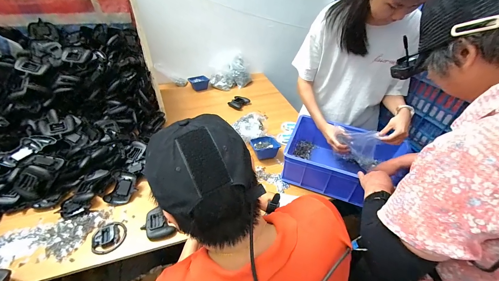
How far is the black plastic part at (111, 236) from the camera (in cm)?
68.6
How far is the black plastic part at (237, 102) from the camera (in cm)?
130.9
